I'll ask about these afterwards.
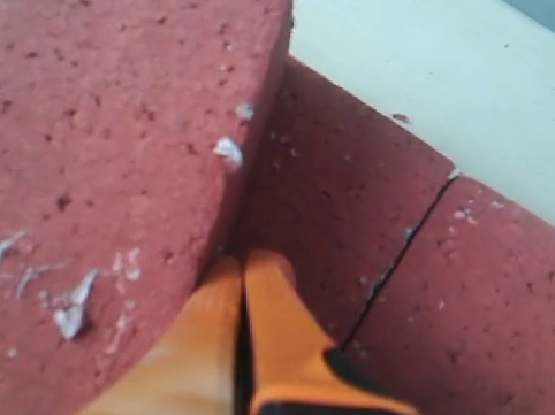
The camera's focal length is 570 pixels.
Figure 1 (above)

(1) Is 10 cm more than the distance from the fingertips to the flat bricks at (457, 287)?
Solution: yes
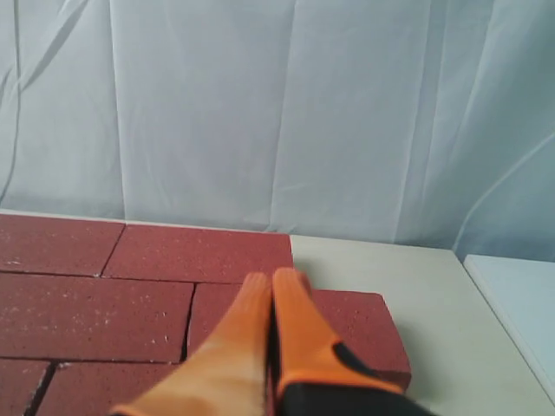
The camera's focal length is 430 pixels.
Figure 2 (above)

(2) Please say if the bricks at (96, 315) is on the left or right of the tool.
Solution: left
